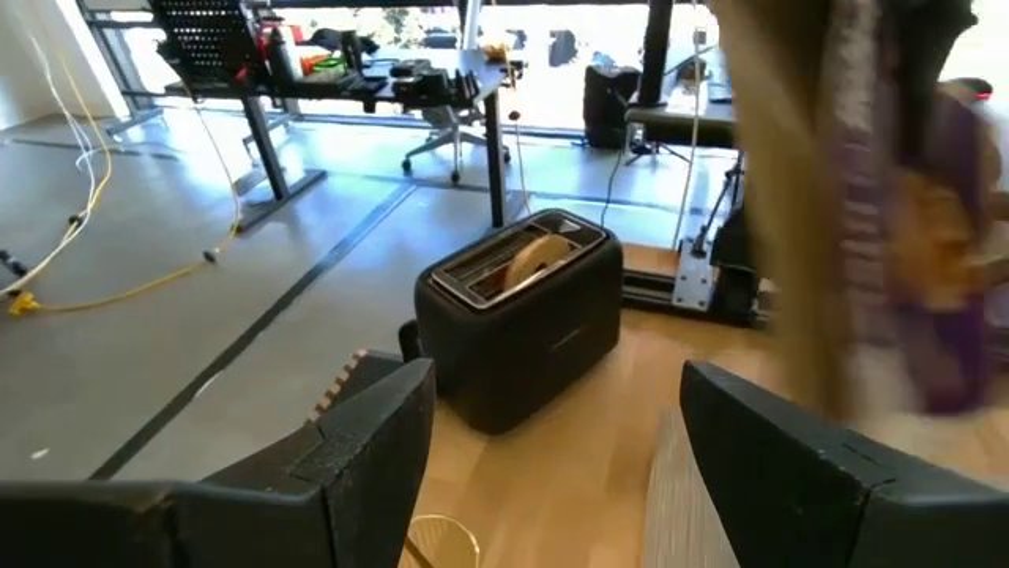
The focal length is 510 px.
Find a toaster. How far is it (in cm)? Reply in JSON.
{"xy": [521, 316], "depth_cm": 51.2}
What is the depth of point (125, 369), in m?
1.87
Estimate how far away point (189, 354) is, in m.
1.94
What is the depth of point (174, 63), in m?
2.07
